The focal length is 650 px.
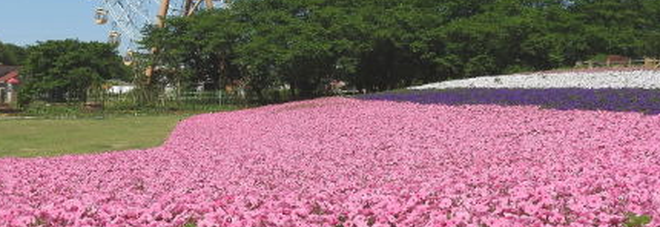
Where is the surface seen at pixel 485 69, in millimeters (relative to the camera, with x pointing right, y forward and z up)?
(8908, 37772, 2514)

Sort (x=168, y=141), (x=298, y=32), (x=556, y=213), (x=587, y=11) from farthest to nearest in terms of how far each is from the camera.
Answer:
(x=587, y=11) → (x=298, y=32) → (x=168, y=141) → (x=556, y=213)

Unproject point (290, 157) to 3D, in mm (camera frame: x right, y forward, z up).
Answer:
(-612, 10021, -677)

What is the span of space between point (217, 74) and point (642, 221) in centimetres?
3670

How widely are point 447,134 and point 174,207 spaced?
794cm

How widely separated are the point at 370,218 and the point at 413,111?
43.1 feet

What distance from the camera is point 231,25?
3470 centimetres

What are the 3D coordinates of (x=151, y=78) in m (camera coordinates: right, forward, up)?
(-10.70, 38.24, 2.07)

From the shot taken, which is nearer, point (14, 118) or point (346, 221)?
point (346, 221)

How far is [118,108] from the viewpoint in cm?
3405

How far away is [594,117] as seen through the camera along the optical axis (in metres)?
13.4

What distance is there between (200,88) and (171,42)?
11.5ft

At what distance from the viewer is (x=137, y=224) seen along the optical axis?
476cm

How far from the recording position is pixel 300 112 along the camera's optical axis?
68.6ft

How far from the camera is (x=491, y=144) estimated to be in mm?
10312

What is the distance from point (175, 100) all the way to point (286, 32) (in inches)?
350

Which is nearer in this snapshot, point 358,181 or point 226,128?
point 358,181

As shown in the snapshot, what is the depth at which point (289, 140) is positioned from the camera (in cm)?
1314

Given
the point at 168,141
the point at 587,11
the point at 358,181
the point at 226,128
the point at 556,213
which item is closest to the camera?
the point at 556,213

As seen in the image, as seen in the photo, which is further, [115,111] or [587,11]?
[587,11]

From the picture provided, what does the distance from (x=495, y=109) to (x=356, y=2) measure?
24.6 metres

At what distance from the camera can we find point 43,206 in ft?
18.0

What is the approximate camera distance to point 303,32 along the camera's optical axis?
33035mm
